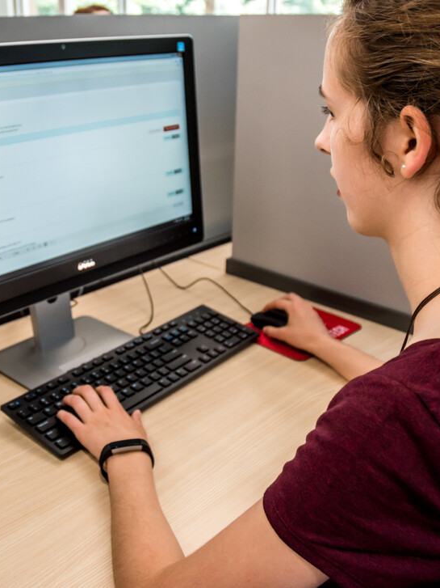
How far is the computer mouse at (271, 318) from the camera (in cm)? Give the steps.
Endpoints: (250, 320), (288, 316)
Physical span: about 6.6 cm
Span in the image = sqrt((288 - 250)^2 + (320 - 316)^2) = 38 px
Focal length: about 620 px
Distance = focal length * physical span / span in the image = 620 * 6.6 / 38 = 107.7 cm
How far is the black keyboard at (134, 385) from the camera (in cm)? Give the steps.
Endpoints: (28, 434), (238, 321)
Physical span: about 35.6 cm
Span in the image = sqrt((238 - 28)^2 + (434 - 321)^2) = 238 px
Distance = focal length * physical span / span in the image = 620 * 35.6 / 238 = 92.7 cm
